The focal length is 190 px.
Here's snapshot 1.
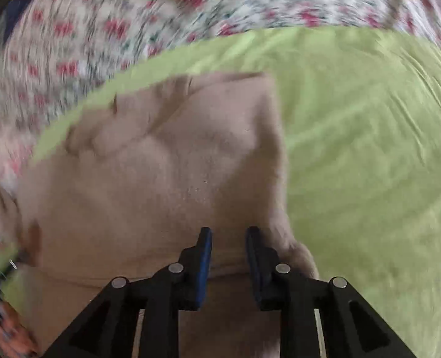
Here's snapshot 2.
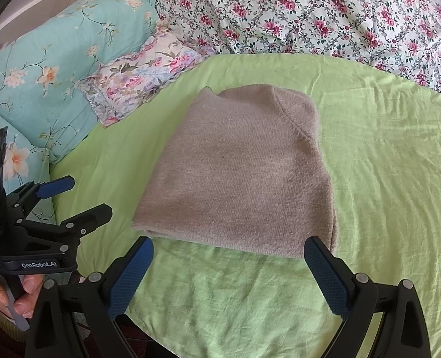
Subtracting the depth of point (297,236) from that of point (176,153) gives nine centimetres.
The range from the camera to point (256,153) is twenty-two centimetres.
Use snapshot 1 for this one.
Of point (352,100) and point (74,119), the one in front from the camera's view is point (352,100).
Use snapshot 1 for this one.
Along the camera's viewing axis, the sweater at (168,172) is sixteen centimetres out.
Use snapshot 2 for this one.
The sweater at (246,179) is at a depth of twenty-one centimetres.
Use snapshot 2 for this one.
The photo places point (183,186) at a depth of twenty-two centimetres.
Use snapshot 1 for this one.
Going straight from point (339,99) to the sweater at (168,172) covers eighteen centimetres.
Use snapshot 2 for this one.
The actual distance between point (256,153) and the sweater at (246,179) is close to four centimetres.
